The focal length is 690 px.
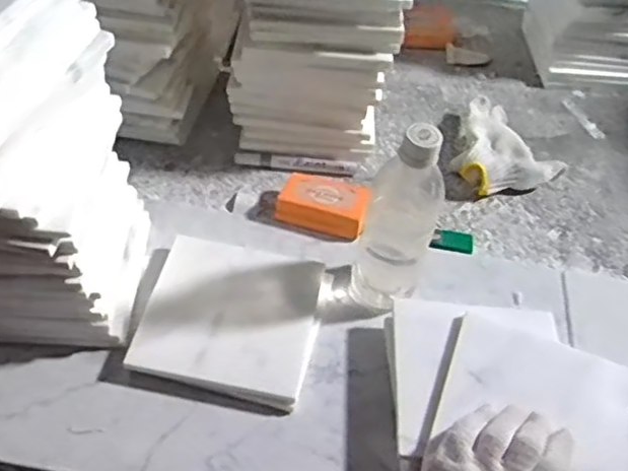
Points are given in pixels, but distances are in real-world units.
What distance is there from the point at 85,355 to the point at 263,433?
0.177 metres

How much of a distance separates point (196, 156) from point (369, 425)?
389 millimetres

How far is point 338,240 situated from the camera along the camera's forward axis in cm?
73.2

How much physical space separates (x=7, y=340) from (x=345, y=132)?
40.8cm

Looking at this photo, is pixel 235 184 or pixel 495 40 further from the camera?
pixel 495 40

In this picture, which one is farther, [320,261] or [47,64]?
[320,261]

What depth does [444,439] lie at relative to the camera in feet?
1.696

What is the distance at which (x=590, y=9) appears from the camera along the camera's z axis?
2.766ft

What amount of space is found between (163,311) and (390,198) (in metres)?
0.233

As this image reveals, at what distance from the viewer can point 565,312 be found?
0.671 m

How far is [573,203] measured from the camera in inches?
31.16

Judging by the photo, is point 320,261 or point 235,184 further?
point 235,184

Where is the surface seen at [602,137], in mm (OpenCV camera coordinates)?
(366, -124, 868)

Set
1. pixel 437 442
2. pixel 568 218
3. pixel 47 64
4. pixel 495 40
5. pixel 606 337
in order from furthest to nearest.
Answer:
pixel 495 40, pixel 568 218, pixel 606 337, pixel 437 442, pixel 47 64

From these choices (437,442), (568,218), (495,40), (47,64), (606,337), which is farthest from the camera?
(495,40)

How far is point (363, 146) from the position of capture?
0.788 m

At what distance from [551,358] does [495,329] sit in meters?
0.053

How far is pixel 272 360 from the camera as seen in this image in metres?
0.605

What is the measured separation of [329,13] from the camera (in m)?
0.671

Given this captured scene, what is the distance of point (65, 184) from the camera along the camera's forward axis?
1.676ft

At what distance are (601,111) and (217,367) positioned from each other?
618 mm

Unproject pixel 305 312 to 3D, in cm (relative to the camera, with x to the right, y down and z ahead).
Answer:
(-0.8, 7.2, 64.4)

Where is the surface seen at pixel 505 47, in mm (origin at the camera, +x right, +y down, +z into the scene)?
(275, -270, 982)
